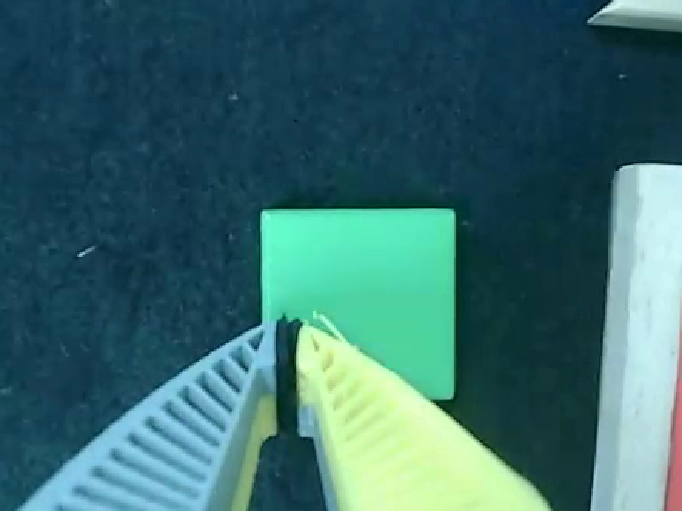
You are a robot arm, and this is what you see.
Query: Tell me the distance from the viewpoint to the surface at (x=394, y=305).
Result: 12.6 centimeters
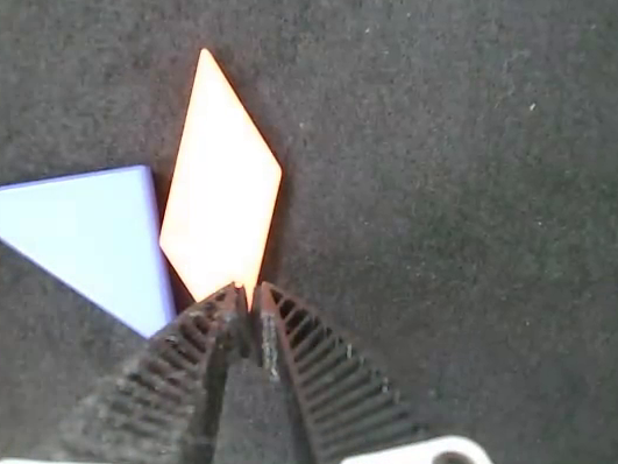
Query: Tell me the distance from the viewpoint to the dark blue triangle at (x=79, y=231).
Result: 13.0 centimeters
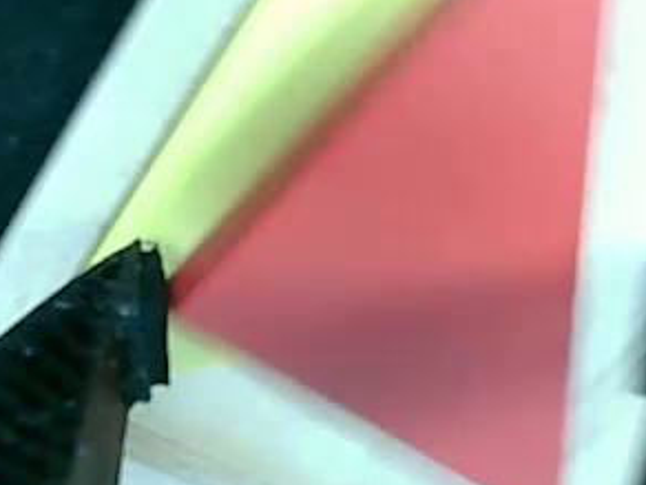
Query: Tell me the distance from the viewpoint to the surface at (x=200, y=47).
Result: 11.8 centimeters
